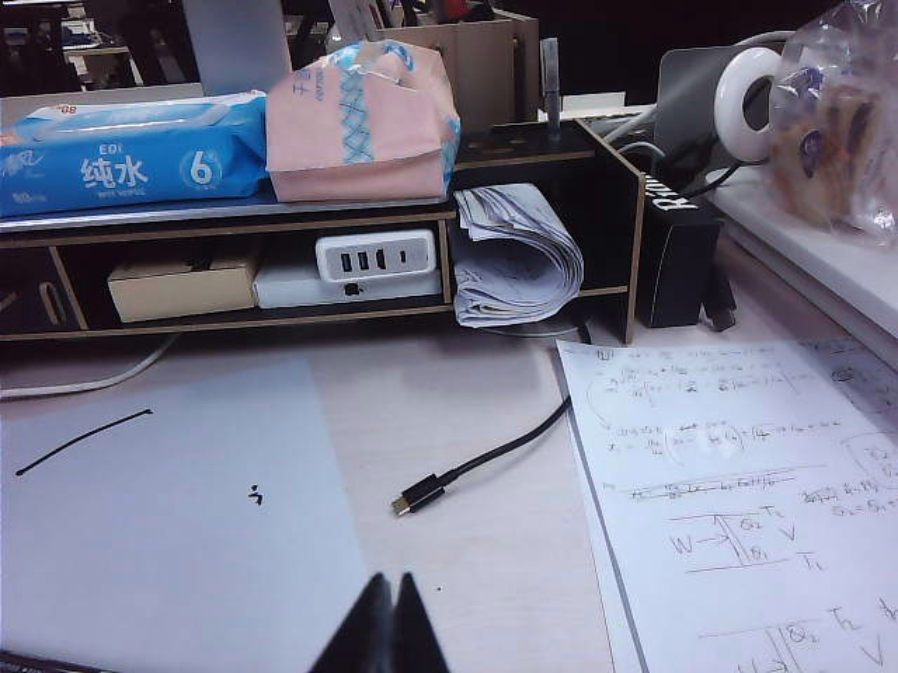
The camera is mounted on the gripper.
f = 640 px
On which side, left or right, of the fingers is the white paper sheet at (744,461)?
Right
After a 100 mm push forward along its pointing axis, is the end effector still shy of the white paper sheet at (744,461)? Return a boolean.
True
